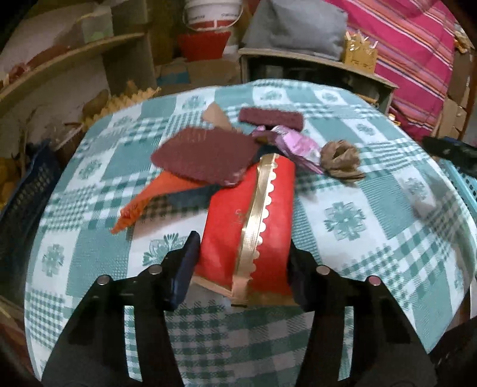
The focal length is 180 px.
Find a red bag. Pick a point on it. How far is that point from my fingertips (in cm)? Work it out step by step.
Where the fingertips would meet: at (238, 237), depth ≈ 13.1 cm
Red bag: at (247, 233), depth ≈ 9.8 cm
Forward = object depth − fingertip depth = 9.8 − 13.1 = -3.3 cm
Right of the fingertips ≈ 0.5 cm
Down from the fingertips ≈ -1.1 cm
Straight-line distance = √(forward² + right² + down²) = √((-3.3)² + 0.5² + (-1.1)²) = 3.5 cm
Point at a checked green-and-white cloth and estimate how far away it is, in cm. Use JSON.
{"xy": [222, 340], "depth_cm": 9.0}
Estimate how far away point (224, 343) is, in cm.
8.9
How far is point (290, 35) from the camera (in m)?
0.589
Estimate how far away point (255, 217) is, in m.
0.100
